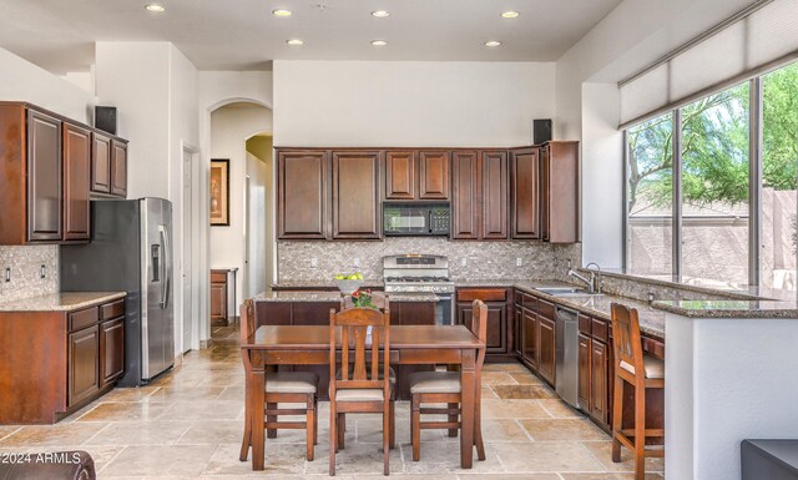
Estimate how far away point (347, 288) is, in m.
6.945
